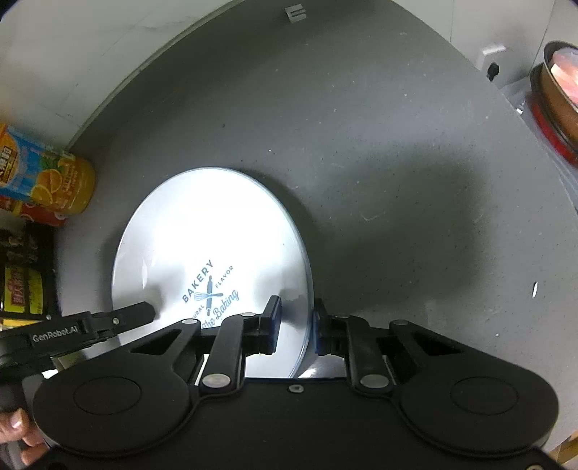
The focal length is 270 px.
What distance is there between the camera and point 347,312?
14.5cm

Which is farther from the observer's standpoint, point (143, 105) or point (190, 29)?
point (143, 105)

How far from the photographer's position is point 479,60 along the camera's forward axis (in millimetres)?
341

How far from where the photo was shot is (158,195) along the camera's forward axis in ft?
0.564

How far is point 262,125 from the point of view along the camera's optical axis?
0.187m

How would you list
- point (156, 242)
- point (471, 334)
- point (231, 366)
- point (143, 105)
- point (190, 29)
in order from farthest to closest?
point (143, 105) → point (190, 29) → point (156, 242) → point (471, 334) → point (231, 366)

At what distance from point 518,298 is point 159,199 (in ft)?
0.783

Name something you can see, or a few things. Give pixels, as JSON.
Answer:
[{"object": "brown pot", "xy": [563, 90]}]

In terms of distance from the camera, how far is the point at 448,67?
0.468ft

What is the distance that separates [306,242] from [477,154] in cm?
12.0

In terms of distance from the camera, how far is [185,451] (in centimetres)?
3.4

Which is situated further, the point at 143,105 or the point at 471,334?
the point at 143,105

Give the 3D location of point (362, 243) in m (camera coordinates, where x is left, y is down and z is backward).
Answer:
(-0.038, 0.002, -0.149)

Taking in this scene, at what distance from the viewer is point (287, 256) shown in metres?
0.142

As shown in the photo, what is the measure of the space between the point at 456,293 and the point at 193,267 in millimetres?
161

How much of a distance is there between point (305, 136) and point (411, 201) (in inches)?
3.22

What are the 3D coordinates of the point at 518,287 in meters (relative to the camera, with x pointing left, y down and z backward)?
(-0.127, 0.026, -0.111)

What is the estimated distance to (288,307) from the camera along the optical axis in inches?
5.38
